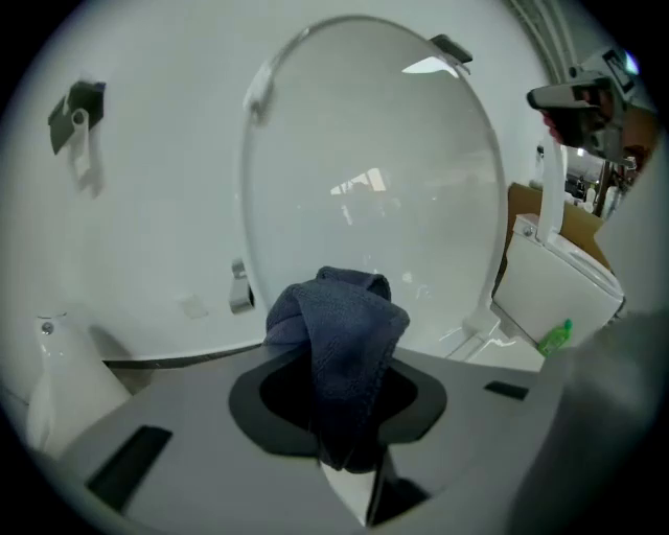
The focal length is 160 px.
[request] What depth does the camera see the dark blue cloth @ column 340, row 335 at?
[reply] 75 mm
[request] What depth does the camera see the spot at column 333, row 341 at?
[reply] 74 mm
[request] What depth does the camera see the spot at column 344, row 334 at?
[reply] 74 mm
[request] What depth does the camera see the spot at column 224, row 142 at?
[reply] 233 mm
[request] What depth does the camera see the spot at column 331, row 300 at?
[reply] 87 mm
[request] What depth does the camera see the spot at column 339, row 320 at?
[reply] 79 mm
